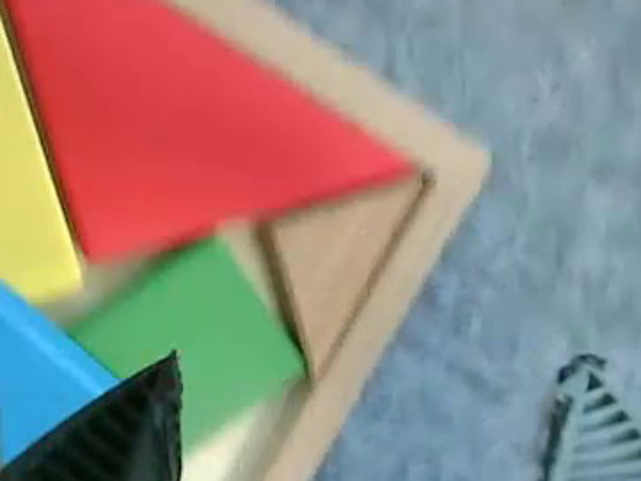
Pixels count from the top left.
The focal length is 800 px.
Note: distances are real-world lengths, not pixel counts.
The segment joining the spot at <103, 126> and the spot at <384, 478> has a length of 4.1 inches.
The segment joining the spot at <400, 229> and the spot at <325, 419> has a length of 1.7 inches.
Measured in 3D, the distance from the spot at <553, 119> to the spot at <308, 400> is 3.3 inches.
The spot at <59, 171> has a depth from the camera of 5.5 inches.
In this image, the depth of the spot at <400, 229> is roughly 6.7 inches.
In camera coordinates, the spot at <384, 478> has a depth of 7.4 inches.
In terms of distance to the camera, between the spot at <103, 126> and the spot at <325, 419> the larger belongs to the spot at <325, 419>.
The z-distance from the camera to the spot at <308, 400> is 6.6 inches.
